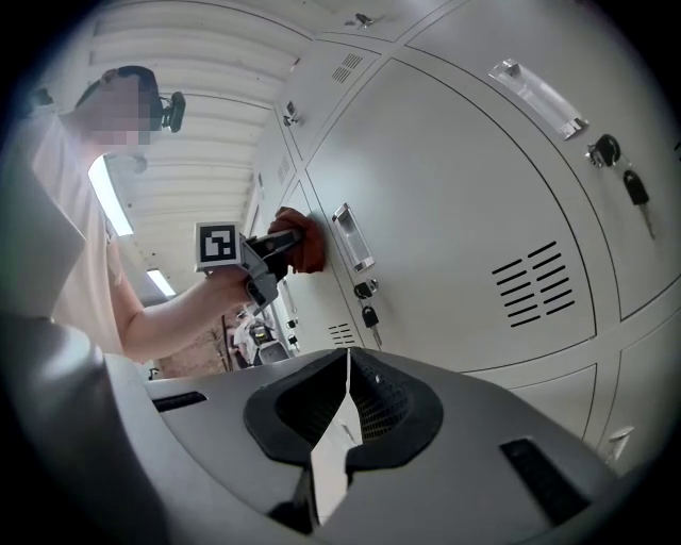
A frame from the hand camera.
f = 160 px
| nearer the camera, the recessed handle at (352, 236) or the spot at (366, 190) | the spot at (366, 190) |
| the spot at (410, 342) depth | 197 millimeters |
| the spot at (383, 277) vs the spot at (205, 204) closest | the spot at (383, 277) |
| Distance (the recessed handle at (352, 236), the spot at (379, 259)) | 58 millimeters |
| the spot at (379, 259) camera depth | 217 millimeters |
